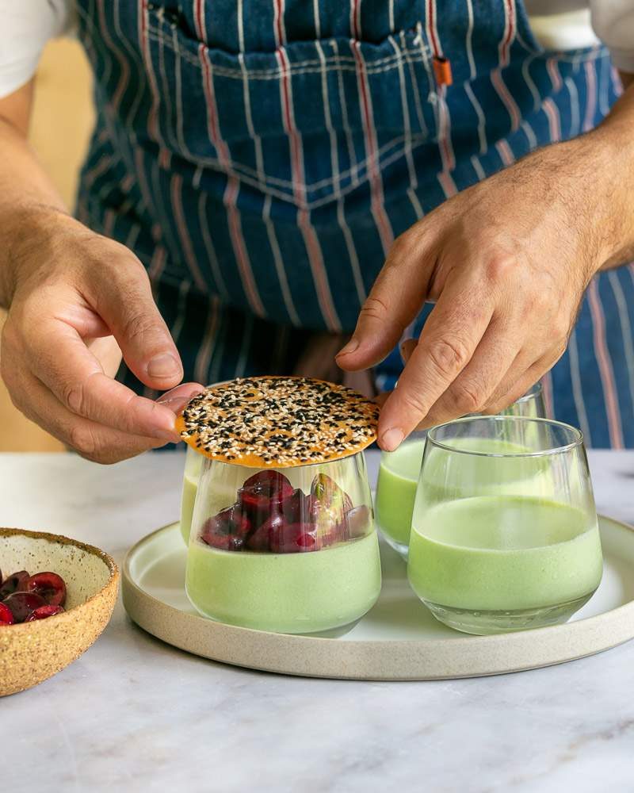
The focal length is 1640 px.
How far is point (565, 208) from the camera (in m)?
0.809
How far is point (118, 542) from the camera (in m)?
0.888
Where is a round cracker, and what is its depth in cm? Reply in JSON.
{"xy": [277, 421], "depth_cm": 75.1}
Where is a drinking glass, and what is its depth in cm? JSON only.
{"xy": [504, 525], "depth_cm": 72.7}
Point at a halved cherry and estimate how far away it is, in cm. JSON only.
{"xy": [264, 494], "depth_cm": 71.7}
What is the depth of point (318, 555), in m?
0.719
